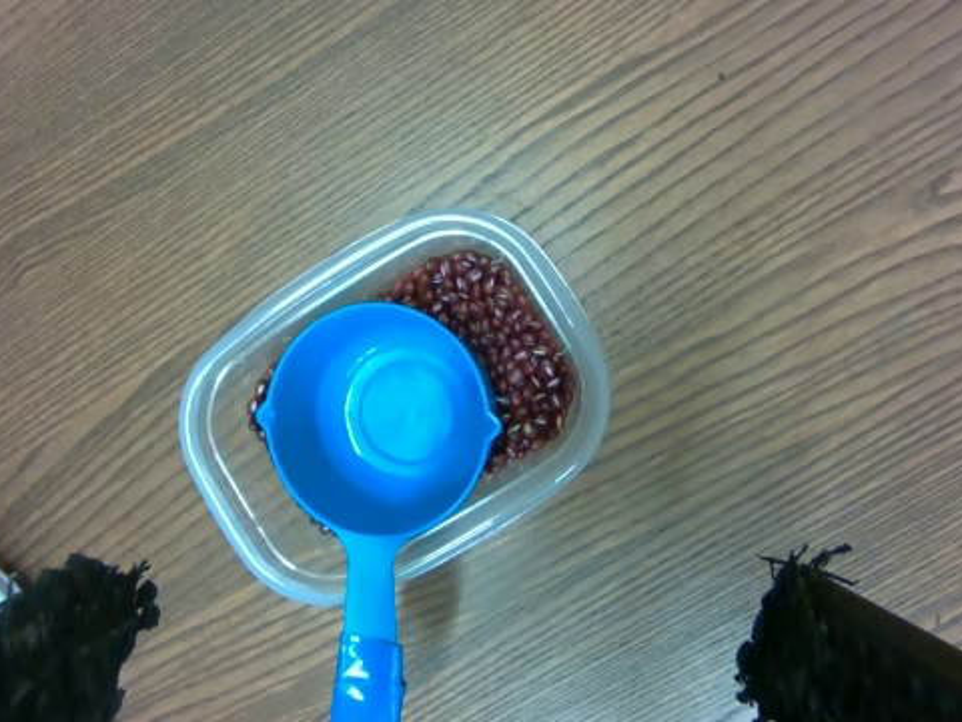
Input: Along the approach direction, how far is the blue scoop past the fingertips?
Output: Around 6.5 inches
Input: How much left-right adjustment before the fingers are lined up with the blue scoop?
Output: Left 1.3 inches
